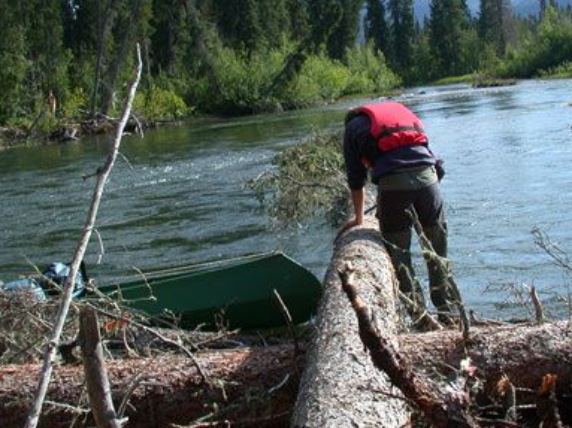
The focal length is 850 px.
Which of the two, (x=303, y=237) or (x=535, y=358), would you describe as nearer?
(x=535, y=358)

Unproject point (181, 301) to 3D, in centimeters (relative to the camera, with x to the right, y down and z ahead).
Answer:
(-82, 69, 674)

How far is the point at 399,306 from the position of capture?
5.78 m

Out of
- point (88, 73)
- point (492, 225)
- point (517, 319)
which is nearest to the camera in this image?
point (517, 319)

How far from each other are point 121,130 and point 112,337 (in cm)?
364

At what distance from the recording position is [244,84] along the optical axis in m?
49.5

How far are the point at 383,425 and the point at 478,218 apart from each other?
8344 mm

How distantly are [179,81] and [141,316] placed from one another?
4604cm

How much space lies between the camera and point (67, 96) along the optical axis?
1572 inches

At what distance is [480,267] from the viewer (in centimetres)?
873

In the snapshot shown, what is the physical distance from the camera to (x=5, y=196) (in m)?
17.7

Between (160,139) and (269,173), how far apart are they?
1859 centimetres

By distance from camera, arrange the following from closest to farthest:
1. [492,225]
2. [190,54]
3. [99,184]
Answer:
[99,184] → [492,225] → [190,54]

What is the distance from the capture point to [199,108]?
4904 centimetres

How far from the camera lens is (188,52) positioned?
187 ft

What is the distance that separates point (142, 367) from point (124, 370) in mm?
130

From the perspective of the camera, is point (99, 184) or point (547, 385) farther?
point (99, 184)

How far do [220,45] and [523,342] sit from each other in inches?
2054

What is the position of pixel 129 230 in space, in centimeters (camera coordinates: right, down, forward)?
(-240, 25, 1308)

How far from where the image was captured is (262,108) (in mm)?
48690

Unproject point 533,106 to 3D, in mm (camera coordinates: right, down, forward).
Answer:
(9091, -3937, 30586)

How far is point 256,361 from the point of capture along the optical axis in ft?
16.0
